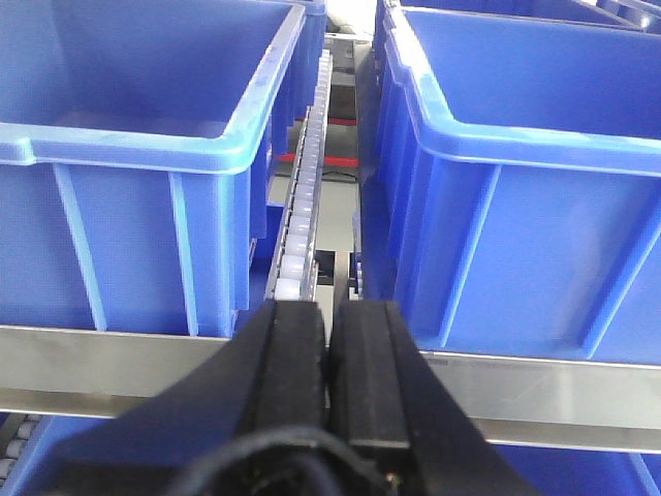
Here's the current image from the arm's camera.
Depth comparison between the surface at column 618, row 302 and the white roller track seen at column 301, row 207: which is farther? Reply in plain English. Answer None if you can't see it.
The white roller track seen at column 301, row 207 is deeper.
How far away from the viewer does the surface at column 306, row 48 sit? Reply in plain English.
About 60.7 centimeters from the camera.
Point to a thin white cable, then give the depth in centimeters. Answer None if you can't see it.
None
